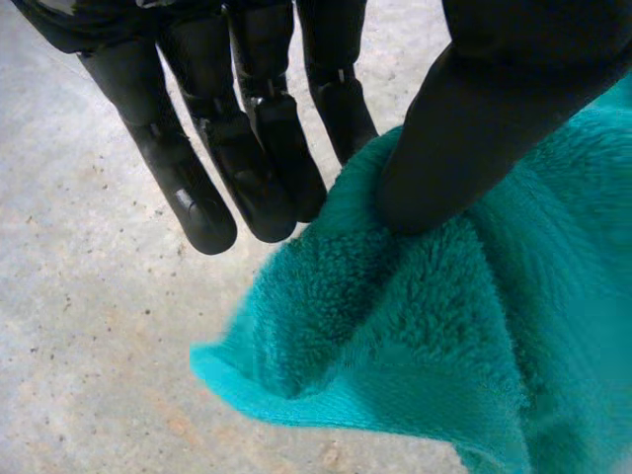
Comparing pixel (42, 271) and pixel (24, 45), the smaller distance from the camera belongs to pixel (42, 271).
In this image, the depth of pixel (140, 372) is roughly 54.8 cm.
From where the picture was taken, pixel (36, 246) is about 66.6 cm away.
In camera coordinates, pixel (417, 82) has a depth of 68.1 cm.
